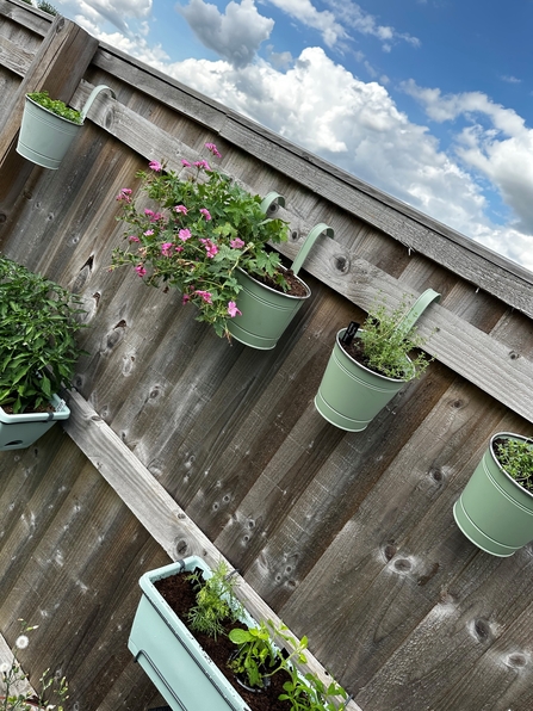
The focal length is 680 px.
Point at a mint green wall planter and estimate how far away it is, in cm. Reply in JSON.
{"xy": [360, 382], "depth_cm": 98.0}
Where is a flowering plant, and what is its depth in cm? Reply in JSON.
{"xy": [199, 236], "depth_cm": 109.8}
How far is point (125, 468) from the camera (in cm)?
137.3
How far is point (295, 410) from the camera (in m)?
1.207
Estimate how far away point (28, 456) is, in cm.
158.7
